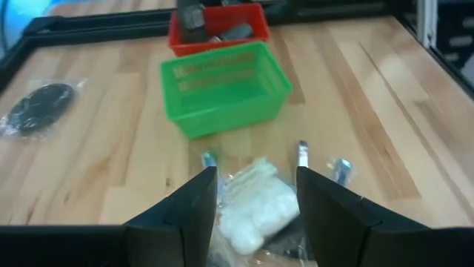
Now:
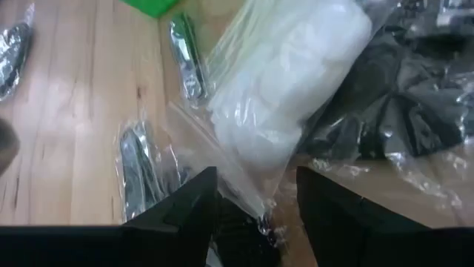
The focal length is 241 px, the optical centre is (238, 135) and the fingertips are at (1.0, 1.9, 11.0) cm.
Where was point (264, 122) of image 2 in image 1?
[249, 231]
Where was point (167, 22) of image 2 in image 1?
[198, 148]
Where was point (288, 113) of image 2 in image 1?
[260, 231]
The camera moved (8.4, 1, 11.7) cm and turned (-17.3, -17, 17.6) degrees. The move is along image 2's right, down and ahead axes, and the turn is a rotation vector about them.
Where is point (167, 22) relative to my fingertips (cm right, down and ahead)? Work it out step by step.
Match in image 1: (198, 148)
Lens distortion: small
Without the rotation = (198, 148) rotated by (17.3, 17, -17.6) degrees = (264, 75)
Disparity in x = 264 - 167 = 97 px
Pixels from centre = 264 - 238 = 26 px
Depth = (focal length · move right - pixels from centre · move ahead) / disparity = (241 · 8.4 - 26 · 11.7) / 97 = (2024.4 - 304.2) / 97 = 1720.2 / 97 = 17.7 cm
Right of the camera = (x - centre x) · depth / focal length = (167 - 238) · 17.7 / 241 = -5.2 cm
Down from the camera = (y - centre y) · depth / focal length = (22 - 135) · 17.7 / 241 = -8.3 cm
Offset = (right, down, depth) - fingertips = (-5.2, -8.3, 17.7) - (1.0, 1.9, 11.0) = (-6.2, -10.2, 6.7) cm
Between the fingers? no
